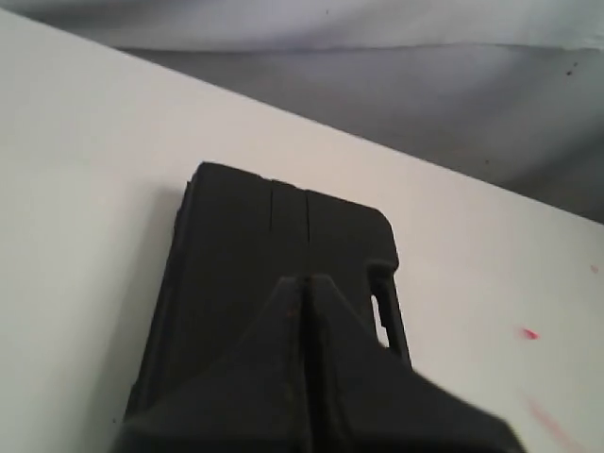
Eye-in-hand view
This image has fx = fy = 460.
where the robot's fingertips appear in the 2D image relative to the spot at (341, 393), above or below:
above
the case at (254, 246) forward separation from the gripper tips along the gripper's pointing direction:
247 mm
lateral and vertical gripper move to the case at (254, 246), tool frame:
left 40 mm, down 95 mm
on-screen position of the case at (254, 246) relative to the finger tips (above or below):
above
